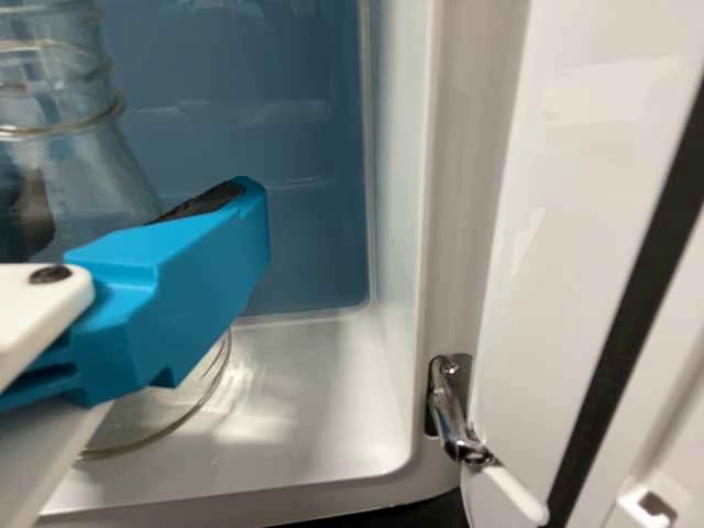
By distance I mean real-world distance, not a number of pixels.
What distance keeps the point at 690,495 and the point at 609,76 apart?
0.07m

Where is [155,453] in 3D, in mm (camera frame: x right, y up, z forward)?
(-68, -67, 170)

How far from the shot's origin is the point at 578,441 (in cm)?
9.4

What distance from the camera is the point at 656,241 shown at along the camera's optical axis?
0.07 metres

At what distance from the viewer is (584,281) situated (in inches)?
3.20

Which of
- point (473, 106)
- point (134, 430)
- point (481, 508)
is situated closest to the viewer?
point (473, 106)

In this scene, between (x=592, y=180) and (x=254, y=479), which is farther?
(x=254, y=479)

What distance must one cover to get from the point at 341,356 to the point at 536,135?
137mm

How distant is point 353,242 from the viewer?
21.6cm

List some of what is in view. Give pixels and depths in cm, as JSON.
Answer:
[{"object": "metal hinge", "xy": [451, 413], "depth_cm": 13.6}]

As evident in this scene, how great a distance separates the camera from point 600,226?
75 mm

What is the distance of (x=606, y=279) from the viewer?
3.04 inches

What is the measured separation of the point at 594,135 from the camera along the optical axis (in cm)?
7.2

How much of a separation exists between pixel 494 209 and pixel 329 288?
13.4 cm

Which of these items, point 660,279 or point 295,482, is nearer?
point 660,279

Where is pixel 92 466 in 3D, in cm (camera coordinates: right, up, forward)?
(-8.8, -7.0, 16.7)

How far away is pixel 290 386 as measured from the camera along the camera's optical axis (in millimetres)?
190

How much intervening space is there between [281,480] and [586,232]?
12.6 centimetres
